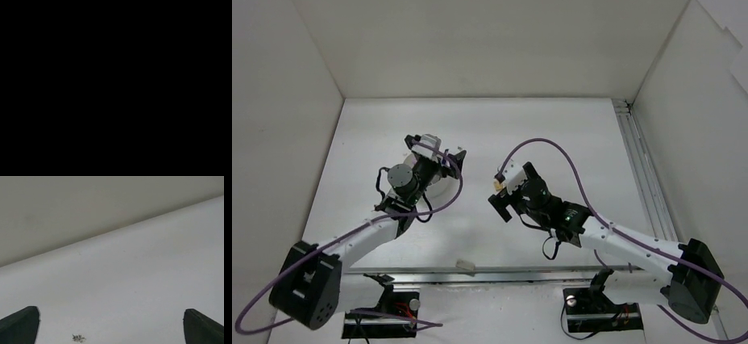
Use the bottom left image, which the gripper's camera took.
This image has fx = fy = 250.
How far is the spot at (208, 226) from me, looking through this camera? Roughly 25.0 in.
At what distance from the camera does the spot at (196, 242) appear? 23.1 in or so.
The spot at (125, 176) to the spot at (208, 226), how far? Roughly 9.5 in.
Is the spot at (198, 254) nearer to the camera than the spot at (183, 187), or the other way round? The spot at (198, 254), I think.
Of the two, the spot at (9, 296) and the spot at (125, 176), which one is farther back? Farther: the spot at (125, 176)
Tell me the distance from the viewpoint to the spot at (25, 260). About 22.7 in from the camera.
what's the real distance the spot at (198, 254) to the spot at (183, 187) It's about 9.0 in.
